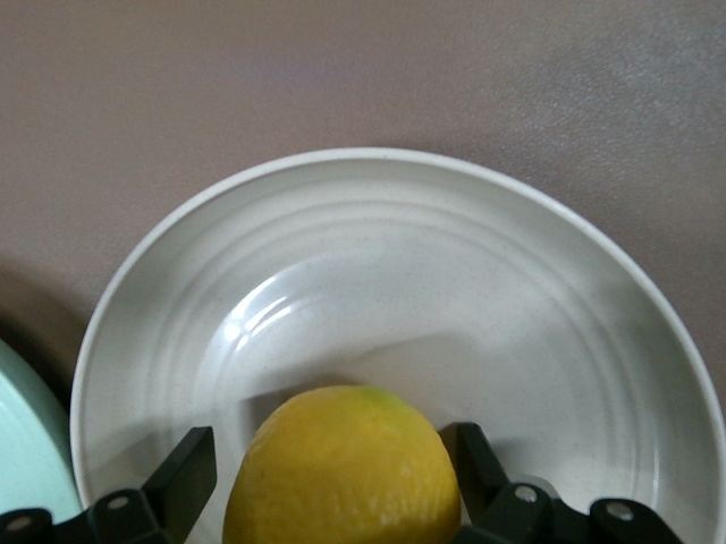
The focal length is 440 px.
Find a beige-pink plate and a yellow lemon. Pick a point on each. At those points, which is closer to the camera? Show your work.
Beige-pink plate: pixel (374, 227), depth ≈ 13.6 cm
Yellow lemon: pixel (342, 477), depth ≈ 9.9 cm
Compare the depths: 9.9 < 13.6
Closer to the camera: yellow lemon
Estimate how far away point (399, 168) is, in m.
0.121
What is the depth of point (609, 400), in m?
0.131
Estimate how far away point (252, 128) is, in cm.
14.8
